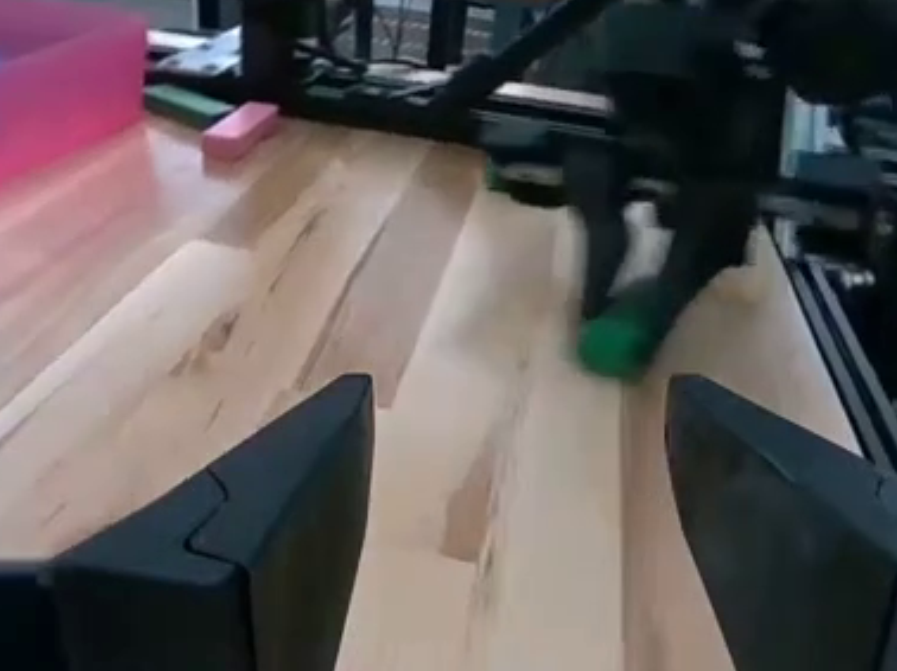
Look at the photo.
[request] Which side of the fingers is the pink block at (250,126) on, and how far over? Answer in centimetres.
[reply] 15.0 centimetres left, more or less.
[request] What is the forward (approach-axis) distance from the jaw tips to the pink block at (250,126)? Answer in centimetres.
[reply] 41.6 centimetres more.
